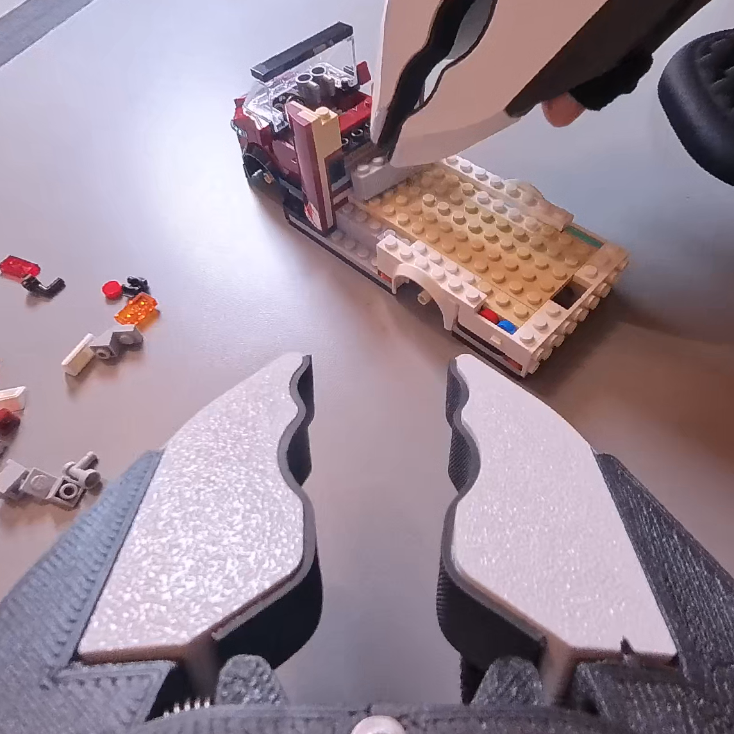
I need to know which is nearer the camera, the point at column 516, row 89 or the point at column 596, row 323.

point at column 516, row 89

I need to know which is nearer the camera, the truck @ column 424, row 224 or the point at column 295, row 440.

point at column 295, row 440

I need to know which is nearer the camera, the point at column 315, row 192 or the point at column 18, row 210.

point at column 315, row 192

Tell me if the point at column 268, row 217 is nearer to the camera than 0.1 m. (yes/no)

no

